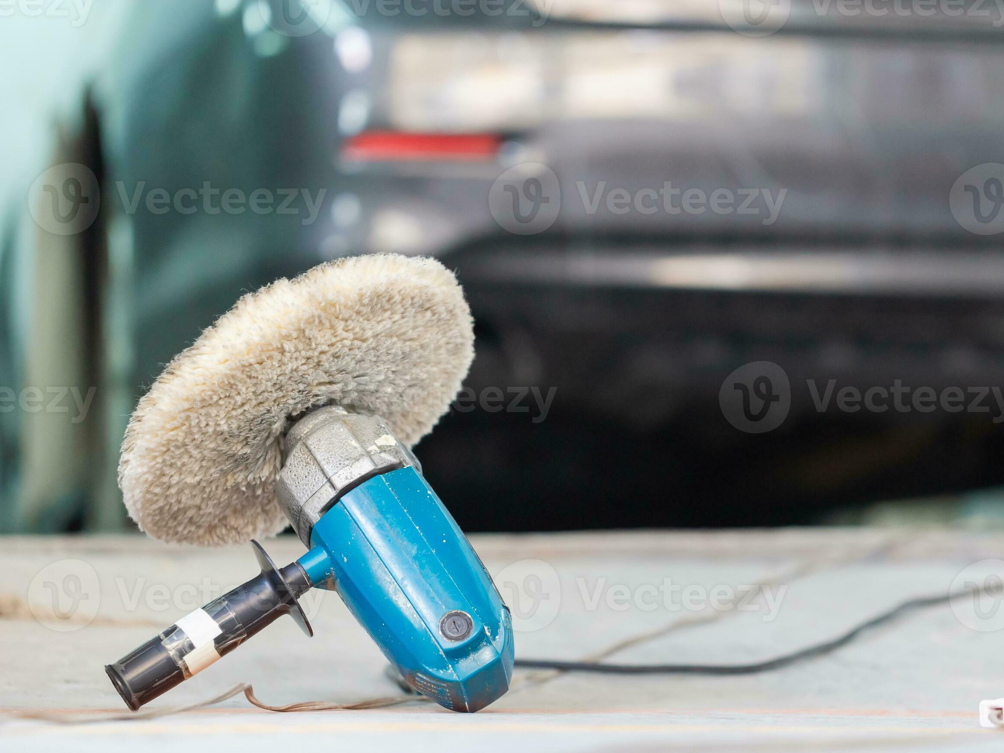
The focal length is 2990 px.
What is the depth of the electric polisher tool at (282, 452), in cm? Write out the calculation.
Opposite edges: (425, 257), (425, 696)
True size across the line of sight ≈ 22.8 cm
Size in pixels = 696 - 257 = 439 px
Distance from the camera = focal length · true size / size in pixels = 2990 · 22.8 / 439 = 155.3 cm
